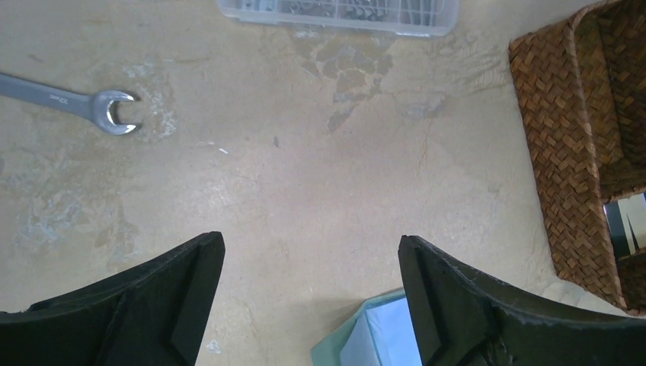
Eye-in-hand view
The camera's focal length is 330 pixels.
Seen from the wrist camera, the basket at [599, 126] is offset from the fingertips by 284 millimeters to the right.
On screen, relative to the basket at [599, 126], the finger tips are lower.
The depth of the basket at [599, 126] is 330 millimeters.
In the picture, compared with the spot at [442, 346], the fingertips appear higher.
